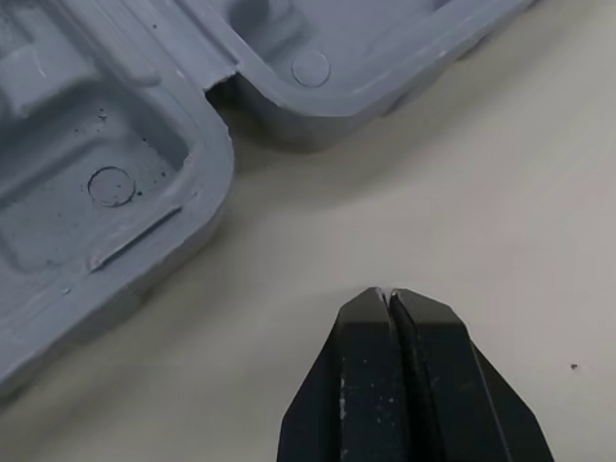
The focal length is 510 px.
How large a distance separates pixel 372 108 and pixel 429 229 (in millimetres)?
27

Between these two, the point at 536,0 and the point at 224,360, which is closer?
the point at 224,360

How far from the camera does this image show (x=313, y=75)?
10.5 cm

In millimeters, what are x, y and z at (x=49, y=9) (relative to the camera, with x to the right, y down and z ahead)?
(-45, -38, 94)

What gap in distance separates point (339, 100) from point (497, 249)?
0.044 m

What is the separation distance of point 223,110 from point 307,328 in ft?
0.152

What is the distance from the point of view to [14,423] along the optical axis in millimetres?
86

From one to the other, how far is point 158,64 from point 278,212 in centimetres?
3.3

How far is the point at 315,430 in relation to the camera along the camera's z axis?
0.203 feet

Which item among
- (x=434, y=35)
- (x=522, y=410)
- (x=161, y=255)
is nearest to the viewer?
(x=522, y=410)

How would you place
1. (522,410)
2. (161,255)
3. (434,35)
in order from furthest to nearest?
(434,35) → (161,255) → (522,410)

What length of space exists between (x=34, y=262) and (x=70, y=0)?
1.77 inches

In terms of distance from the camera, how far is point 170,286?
0.310ft

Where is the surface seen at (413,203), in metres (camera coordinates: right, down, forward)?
(0.022, -0.005, 0.103)

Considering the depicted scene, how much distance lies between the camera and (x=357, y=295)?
9.8 cm

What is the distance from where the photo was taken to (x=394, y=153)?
0.346 feet

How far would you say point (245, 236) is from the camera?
97mm

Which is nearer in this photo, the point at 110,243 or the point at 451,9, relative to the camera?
the point at 110,243

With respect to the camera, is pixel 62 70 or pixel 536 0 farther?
pixel 536 0

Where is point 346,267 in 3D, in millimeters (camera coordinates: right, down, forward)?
(7, 7, 98)

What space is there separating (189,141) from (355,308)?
41mm

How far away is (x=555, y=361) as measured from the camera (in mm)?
97

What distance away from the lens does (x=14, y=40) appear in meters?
0.094
